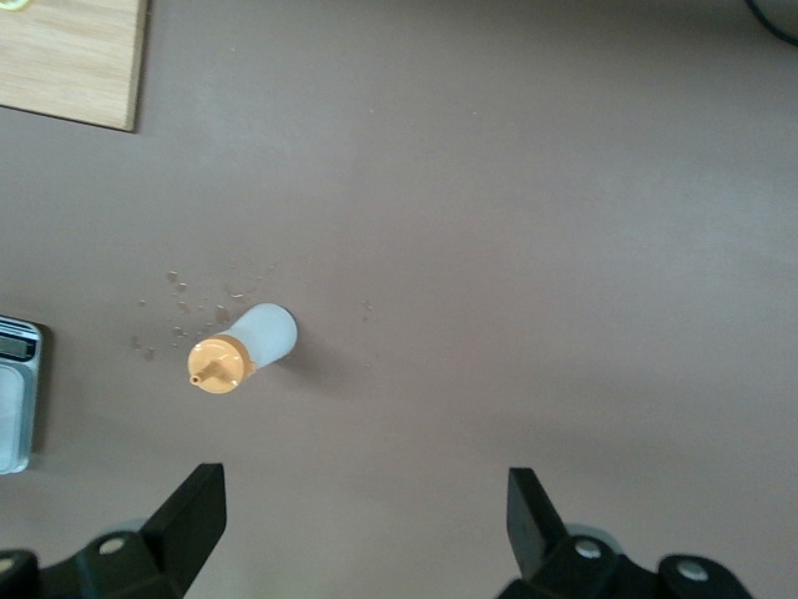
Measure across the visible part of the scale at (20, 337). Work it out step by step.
True size ~ 19.6 cm
Edges: (21, 321), (21, 471)
Size in the image = 471 - 321 = 150 px
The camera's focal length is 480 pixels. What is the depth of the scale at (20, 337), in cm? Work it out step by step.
Distance from the camera = focal length * true size / size in the image = 480 * 19.6 / 150 = 62.7 cm
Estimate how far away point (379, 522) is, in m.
0.63
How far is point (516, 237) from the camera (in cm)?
57.1
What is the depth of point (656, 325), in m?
0.58
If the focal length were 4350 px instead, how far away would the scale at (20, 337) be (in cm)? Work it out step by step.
Distance from the camera = focal length * true size / size in the image = 4350 * 19.6 / 150 = 568.4 cm
